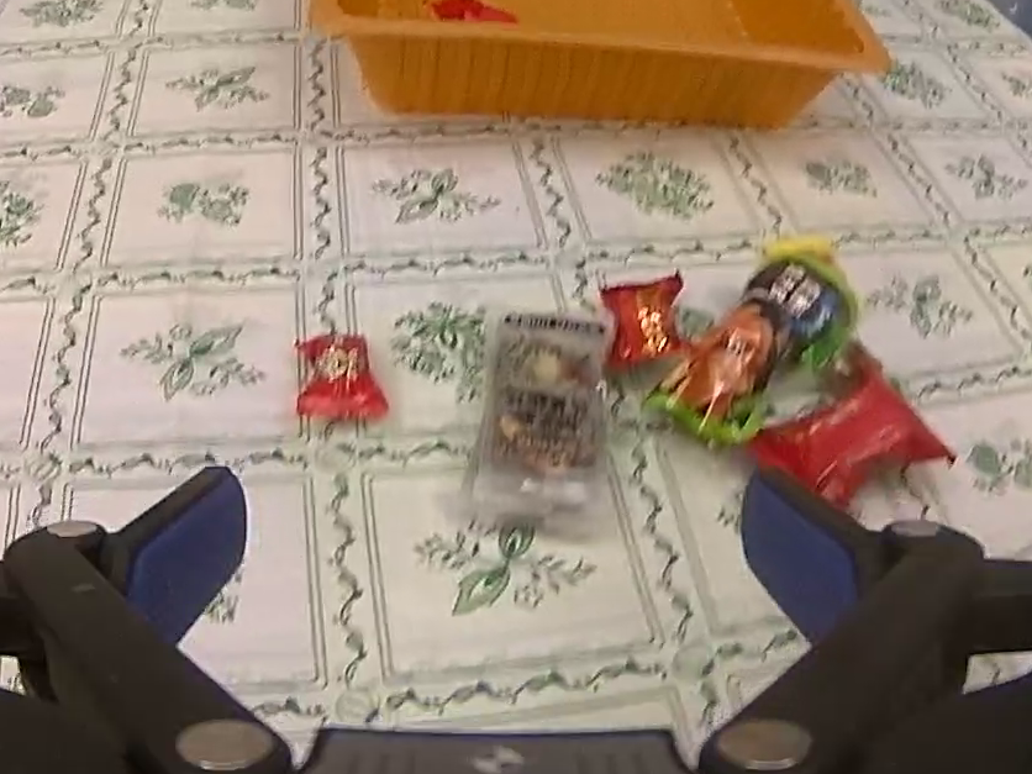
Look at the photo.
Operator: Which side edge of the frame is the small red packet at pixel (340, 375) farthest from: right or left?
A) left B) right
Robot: B)
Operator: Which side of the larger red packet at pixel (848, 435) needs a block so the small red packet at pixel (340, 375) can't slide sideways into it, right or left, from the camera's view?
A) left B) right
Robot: A)
